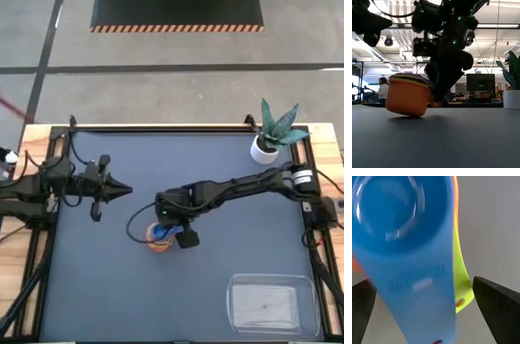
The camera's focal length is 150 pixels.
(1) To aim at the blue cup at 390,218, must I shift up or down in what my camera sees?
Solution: up
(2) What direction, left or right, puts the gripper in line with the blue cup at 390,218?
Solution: left
